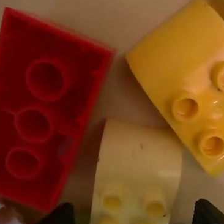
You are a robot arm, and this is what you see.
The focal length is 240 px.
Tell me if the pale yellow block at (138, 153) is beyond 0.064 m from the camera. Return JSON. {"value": true}
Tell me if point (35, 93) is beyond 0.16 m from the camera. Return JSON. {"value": false}
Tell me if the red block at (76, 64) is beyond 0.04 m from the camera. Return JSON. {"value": true}
